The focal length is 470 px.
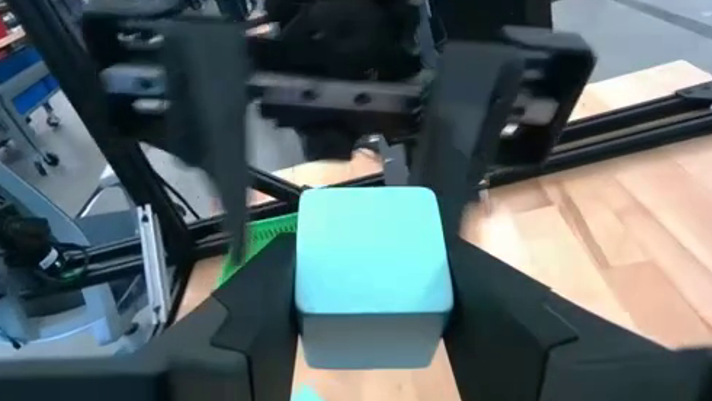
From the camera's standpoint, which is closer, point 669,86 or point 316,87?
point 316,87

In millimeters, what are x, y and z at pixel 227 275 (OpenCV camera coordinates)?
(-140, 81, 507)

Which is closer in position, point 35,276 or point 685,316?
point 685,316

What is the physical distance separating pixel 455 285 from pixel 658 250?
0.453m

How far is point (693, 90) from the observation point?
23.69 inches

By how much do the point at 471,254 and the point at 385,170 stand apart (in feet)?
1.830

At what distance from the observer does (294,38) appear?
179 millimetres

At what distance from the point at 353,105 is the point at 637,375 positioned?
168 millimetres

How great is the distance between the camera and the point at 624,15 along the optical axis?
9.359 ft

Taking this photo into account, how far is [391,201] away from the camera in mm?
100

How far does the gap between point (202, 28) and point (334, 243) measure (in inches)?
3.96

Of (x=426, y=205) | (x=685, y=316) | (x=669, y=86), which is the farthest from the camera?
(x=669, y=86)

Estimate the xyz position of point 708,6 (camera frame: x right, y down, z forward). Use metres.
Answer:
(1.949, -1.079, 2.671)

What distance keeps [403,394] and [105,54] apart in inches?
13.96

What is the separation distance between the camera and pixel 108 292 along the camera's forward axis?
1.130 meters

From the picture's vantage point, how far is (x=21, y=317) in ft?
3.643

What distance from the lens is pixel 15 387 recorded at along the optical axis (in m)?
0.033

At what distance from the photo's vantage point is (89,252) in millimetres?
714

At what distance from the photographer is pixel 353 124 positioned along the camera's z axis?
214 mm

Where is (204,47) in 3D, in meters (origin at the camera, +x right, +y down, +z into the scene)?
(-0.051, -0.051, 0.151)

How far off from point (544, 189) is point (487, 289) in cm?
53.2

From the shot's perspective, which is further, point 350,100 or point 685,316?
point 685,316

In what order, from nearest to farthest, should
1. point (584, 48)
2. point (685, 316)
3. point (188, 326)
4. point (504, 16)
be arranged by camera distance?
point (188, 326) < point (584, 48) < point (685, 316) < point (504, 16)
